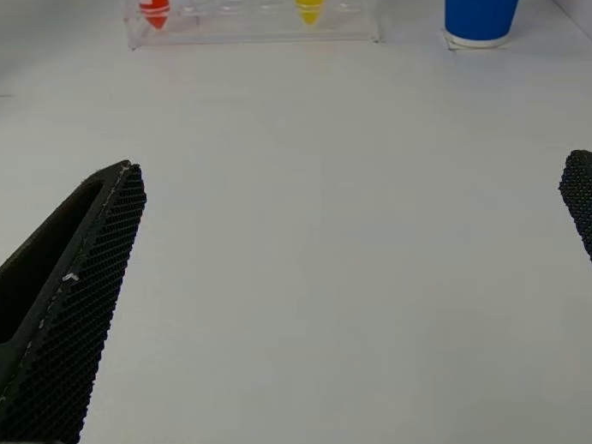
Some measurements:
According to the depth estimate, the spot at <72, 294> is 8.7 centimetres from the camera.
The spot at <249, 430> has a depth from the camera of 22.9 centimetres.
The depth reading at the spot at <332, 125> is 40.4 centimetres.
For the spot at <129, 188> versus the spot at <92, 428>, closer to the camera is the spot at <129, 188>.
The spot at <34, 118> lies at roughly 43.1 centimetres from the camera.
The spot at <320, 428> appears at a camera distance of 22.8 centimetres.
